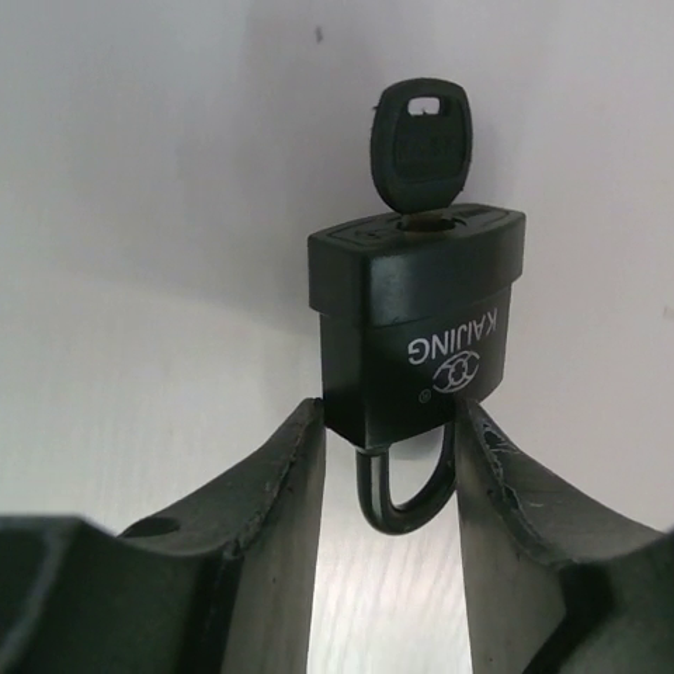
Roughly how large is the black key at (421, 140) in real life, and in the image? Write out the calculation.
Actual size ≈ 2.7 cm
Opposite edges: (421, 79), (421, 212)
Size in the image = 212 - 79 = 133 px
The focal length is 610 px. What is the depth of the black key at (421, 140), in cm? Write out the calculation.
Depth = focal length * actual size / size in the image = 610 * 2.7 / 133 = 12.4 cm
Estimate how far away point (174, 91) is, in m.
0.14
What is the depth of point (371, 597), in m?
0.20
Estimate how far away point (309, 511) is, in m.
0.11
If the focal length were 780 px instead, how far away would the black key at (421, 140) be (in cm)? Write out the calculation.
Depth = focal length * actual size / size in the image = 780 * 2.7 / 133 = 15.8 cm
